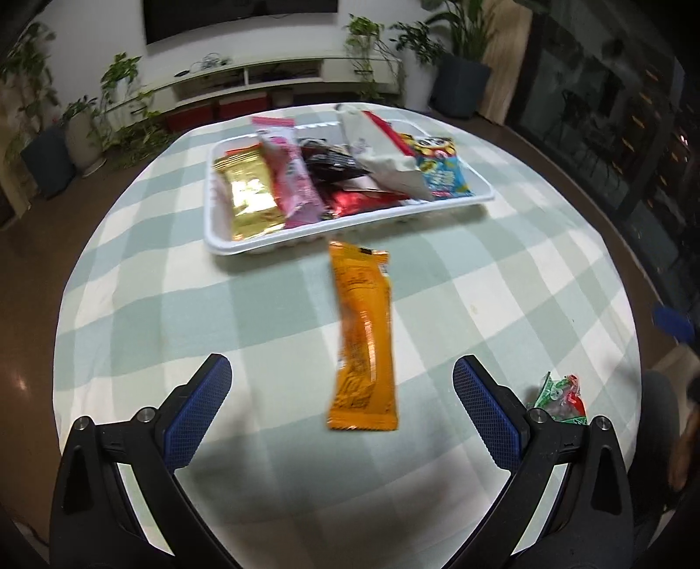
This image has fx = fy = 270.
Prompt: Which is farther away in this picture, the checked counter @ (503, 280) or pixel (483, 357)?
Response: the checked counter @ (503, 280)

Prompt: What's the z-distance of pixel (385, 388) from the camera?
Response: 0.141 m

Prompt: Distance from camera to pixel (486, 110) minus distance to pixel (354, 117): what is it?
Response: 1.574 m

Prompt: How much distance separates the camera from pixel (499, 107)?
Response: 1.739 m

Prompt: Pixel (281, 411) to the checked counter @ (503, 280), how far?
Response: 0.199 m

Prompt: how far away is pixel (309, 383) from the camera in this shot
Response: 0.149 m

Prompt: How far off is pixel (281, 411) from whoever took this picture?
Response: 0.138 m

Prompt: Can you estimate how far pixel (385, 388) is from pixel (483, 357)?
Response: 0.077 m

